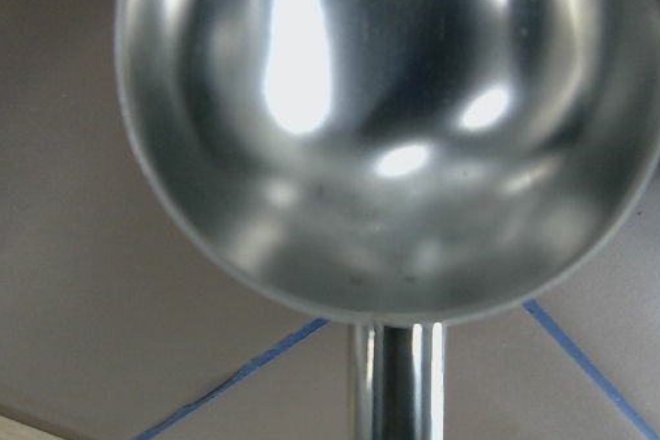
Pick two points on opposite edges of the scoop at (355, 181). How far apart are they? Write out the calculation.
Physical span ≈ 10.7 cm
Edge pixels: (150, 181), (646, 181)
Span in pixels = 646 − 150 = 496 px
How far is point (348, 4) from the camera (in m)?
0.119
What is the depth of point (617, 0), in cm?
12.9
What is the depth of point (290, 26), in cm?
11.9
